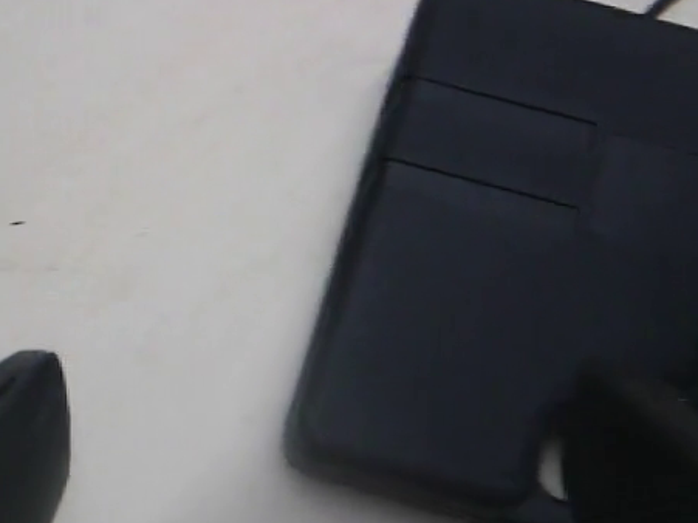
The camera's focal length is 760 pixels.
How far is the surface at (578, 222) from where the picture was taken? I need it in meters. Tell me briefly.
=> The range from the camera to the surface at (578, 222) is 0.284 m.
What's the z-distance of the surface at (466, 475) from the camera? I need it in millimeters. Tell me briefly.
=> The surface at (466, 475) lies at roughly 251 mm from the camera.
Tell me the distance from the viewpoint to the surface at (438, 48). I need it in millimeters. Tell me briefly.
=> In this image, the depth of the surface at (438, 48) is roughly 309 mm.
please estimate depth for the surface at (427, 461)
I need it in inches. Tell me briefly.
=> From where the picture was taken, the surface at (427, 461) is about 9.9 in away.
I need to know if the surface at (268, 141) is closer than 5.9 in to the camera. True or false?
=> false
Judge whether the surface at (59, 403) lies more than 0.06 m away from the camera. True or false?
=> true
